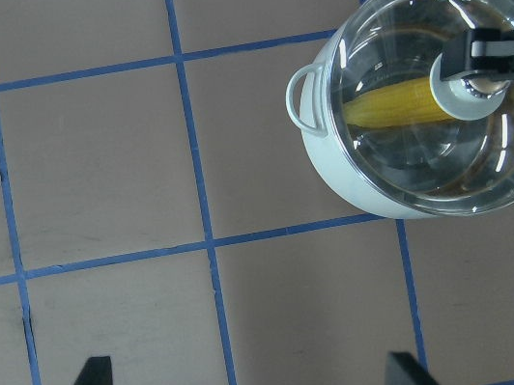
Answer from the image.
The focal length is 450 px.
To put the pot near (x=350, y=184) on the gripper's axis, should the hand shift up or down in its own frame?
It's up in the gripper's frame.
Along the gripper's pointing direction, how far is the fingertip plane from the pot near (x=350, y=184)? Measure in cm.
That'd be 31.6 centimetres.
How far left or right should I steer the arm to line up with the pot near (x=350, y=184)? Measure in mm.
135 millimetres to the right, more or less.
